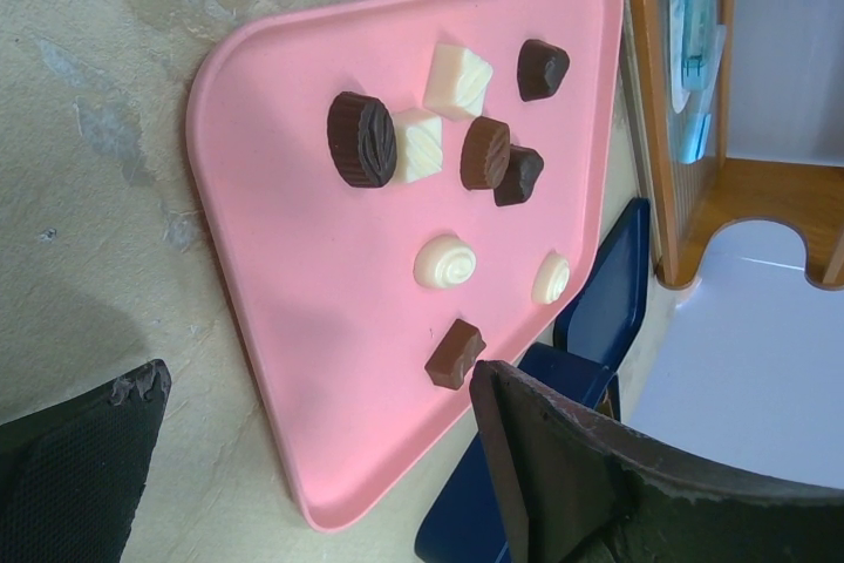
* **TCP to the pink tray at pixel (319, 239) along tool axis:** 6.3 centimetres
